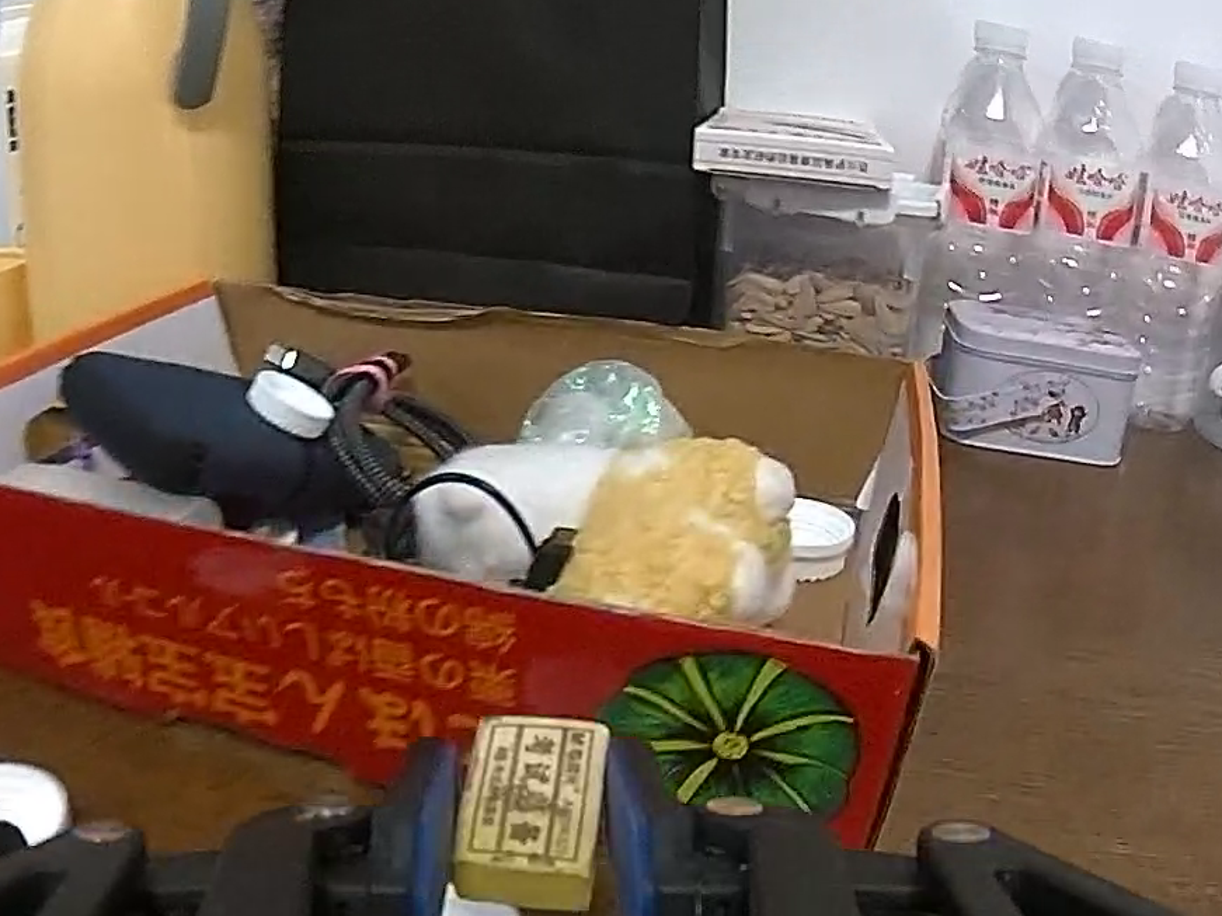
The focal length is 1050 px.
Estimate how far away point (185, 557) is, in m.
0.250
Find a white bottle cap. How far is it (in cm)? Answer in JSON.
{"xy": [282, 397], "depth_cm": 35.1}
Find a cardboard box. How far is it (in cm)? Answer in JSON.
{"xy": [344, 657], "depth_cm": 24.6}
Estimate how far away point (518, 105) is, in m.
0.543
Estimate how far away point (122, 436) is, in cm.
30.8
